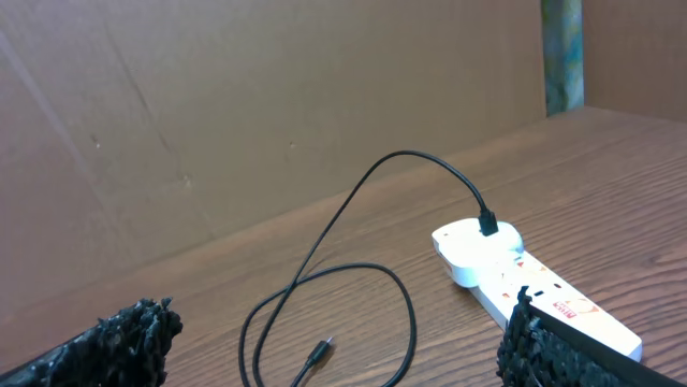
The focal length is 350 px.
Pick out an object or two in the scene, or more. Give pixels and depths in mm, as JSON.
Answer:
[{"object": "strip", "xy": [537, 290], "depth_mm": 284}, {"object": "plug", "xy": [488, 227], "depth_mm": 309}]

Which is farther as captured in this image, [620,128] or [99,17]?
[620,128]

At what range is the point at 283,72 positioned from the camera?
0.56 m

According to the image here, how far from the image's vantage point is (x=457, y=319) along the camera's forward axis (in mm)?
316

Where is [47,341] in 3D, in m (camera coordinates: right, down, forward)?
(-0.429, 0.219, 0.506)

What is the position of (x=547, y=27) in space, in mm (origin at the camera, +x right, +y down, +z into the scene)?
(363, -287, 603)

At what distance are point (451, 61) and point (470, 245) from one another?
39.9 centimetres

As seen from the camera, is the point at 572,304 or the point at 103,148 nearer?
the point at 572,304

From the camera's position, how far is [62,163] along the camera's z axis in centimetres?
55.9

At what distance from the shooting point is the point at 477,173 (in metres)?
0.55

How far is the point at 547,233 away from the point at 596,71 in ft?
1.36

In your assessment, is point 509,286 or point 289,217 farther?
point 289,217

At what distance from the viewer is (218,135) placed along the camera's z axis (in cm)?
58.2

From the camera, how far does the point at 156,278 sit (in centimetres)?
57.0

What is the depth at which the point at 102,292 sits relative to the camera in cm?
58.8

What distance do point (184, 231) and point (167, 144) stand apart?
0.16 metres

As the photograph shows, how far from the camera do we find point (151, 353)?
0.279 feet

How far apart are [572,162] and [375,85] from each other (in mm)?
320
